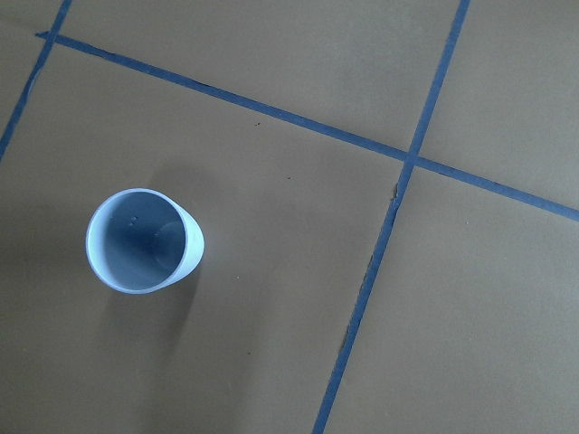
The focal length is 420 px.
viewer distance to the point at (x=512, y=340) = 401 mm
Euclidean the point at (x=231, y=57)–the point at (x=512, y=340) = 398 mm
the point at (x=229, y=280) distance from lens = 413 mm
the point at (x=231, y=57) depth estimate = 438 mm
true distance the point at (x=229, y=280) to the point at (x=498, y=59) = 357 mm
the point at (x=77, y=352) depth estimate = 408 mm
